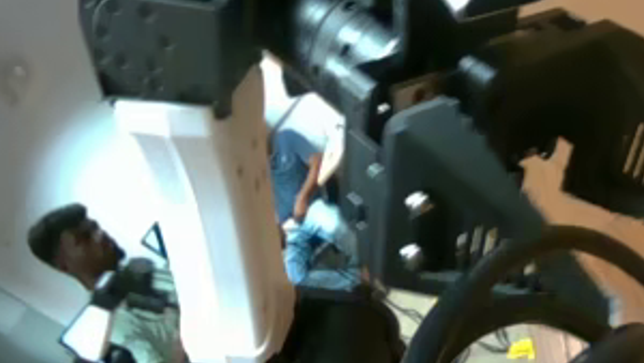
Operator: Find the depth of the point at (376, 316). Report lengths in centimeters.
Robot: 46.3 cm
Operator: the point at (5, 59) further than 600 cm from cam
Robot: no
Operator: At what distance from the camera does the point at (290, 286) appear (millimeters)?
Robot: 430 mm
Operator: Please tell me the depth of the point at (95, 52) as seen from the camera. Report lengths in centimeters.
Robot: 30.1 cm
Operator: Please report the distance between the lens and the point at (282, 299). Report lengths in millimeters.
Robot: 419 mm
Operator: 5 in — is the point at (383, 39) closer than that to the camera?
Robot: no
